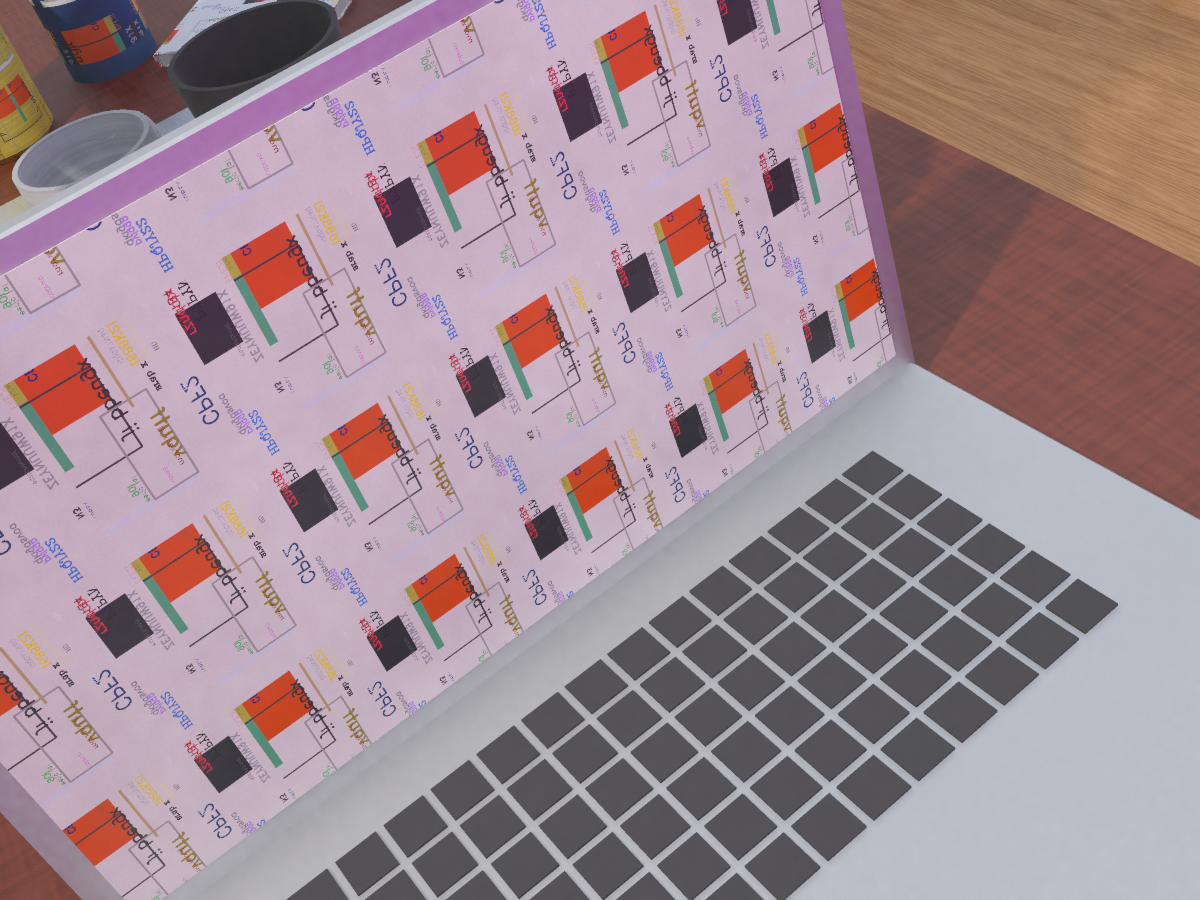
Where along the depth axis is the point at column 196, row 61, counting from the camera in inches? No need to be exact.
27

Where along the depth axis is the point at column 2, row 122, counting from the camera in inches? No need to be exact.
35

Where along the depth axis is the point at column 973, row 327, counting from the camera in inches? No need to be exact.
23

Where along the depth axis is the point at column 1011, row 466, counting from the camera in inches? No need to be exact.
20

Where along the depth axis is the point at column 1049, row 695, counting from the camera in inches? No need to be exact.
17

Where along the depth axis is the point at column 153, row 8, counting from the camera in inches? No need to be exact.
42

